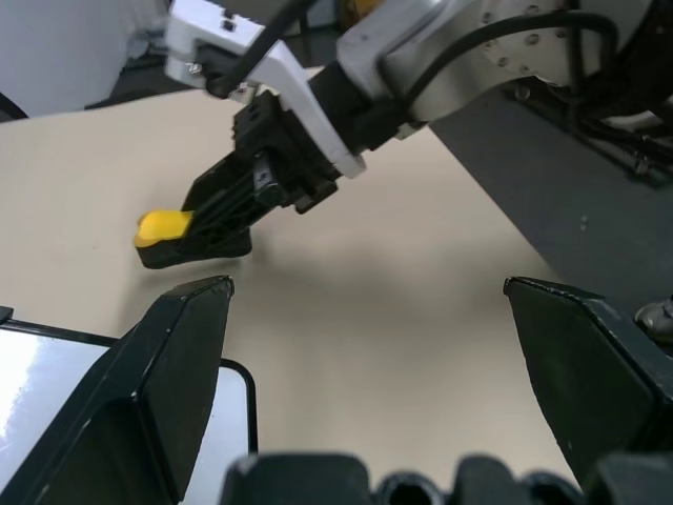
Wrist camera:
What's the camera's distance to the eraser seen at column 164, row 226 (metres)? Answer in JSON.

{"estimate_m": 0.244}

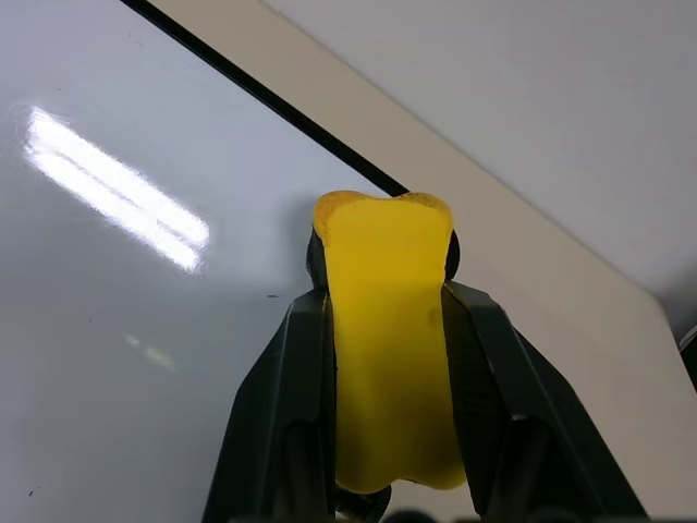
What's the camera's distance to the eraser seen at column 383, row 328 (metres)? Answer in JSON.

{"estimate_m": 0.093}

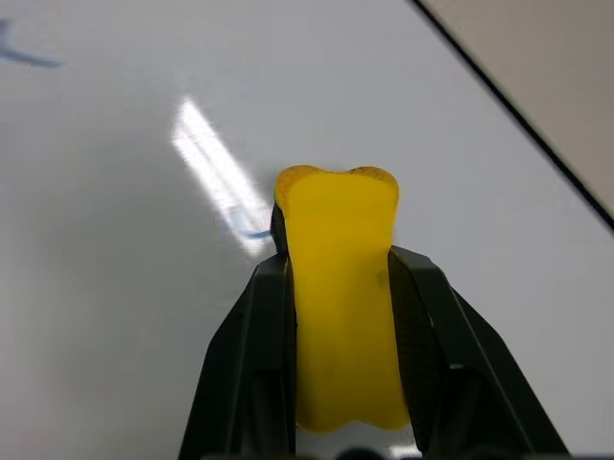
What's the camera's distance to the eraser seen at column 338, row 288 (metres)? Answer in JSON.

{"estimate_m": 0.091}

